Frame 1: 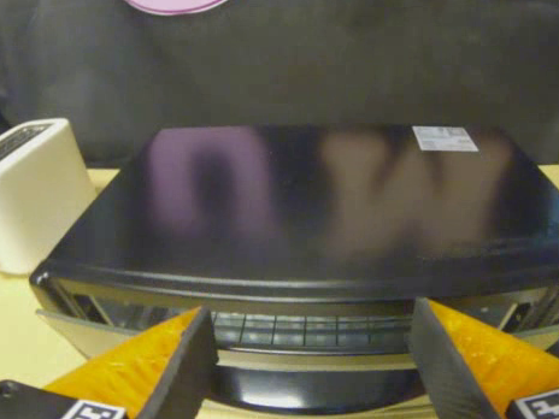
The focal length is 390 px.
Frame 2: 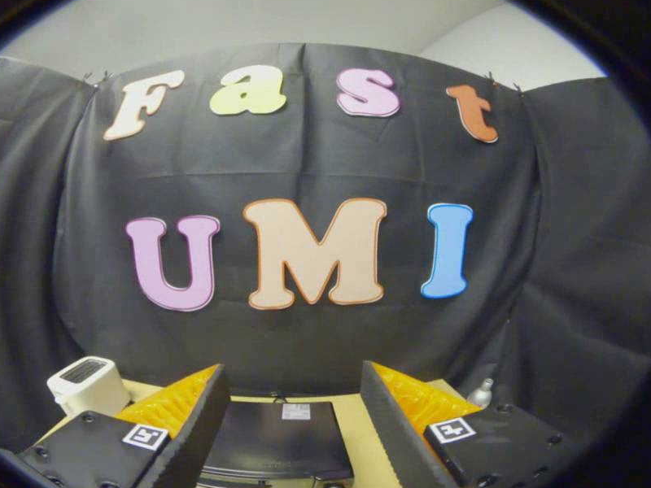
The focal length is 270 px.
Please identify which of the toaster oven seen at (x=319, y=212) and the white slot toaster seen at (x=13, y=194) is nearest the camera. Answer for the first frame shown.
The toaster oven is closer to the camera.
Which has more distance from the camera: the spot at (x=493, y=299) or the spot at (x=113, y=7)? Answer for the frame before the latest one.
That's the spot at (x=113, y=7).
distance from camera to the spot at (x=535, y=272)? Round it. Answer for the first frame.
Around 16cm.
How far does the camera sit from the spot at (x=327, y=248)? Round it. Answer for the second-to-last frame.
Roughly 19cm.
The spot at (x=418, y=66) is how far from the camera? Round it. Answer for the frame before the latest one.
Depth: 56cm.
